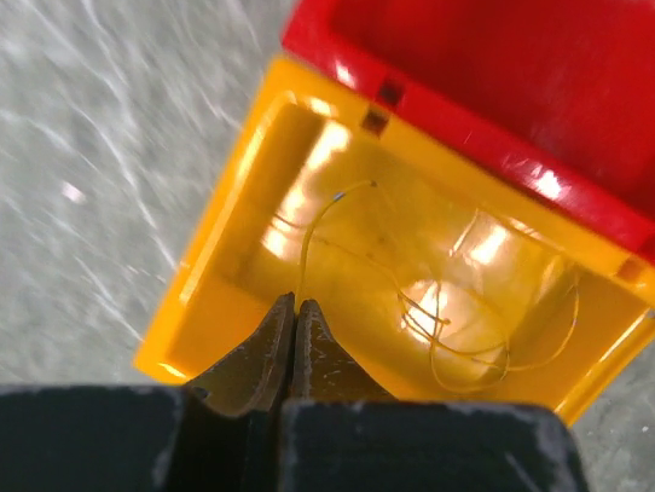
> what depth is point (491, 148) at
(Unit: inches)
5.3
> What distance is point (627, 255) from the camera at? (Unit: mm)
139
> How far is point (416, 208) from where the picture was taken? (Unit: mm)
218
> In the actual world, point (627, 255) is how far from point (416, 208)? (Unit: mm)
94
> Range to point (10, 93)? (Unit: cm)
22.5
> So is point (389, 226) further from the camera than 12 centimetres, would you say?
yep
